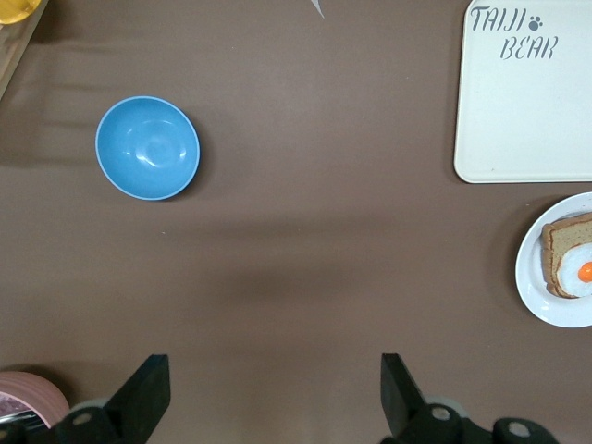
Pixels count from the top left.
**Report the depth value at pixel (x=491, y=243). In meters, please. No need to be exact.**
Estimated at 0.57 meters.

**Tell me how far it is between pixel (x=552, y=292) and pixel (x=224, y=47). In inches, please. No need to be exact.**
About 25 inches.

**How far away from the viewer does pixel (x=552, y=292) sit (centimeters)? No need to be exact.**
I'd estimate 57 centimeters.

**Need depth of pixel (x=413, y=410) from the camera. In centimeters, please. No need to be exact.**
Depth: 11 centimeters.

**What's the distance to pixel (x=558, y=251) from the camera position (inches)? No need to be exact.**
Estimated at 21 inches.

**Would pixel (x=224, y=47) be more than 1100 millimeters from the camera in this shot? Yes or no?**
No

